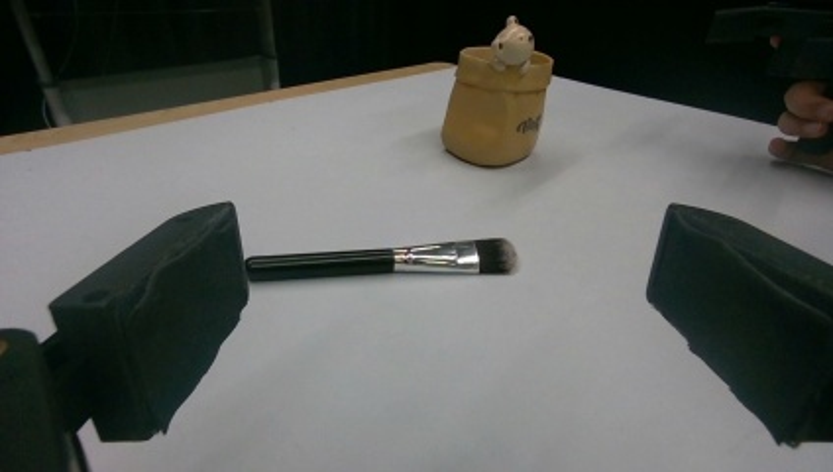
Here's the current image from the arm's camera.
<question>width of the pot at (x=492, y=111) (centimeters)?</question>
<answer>about 7.5 centimeters</answer>
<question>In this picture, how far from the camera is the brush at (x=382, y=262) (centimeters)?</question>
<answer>about 21.9 centimeters</answer>
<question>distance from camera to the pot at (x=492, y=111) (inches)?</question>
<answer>about 12.6 inches</answer>
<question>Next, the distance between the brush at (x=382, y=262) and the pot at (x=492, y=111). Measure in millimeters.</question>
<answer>about 166 millimeters</answer>
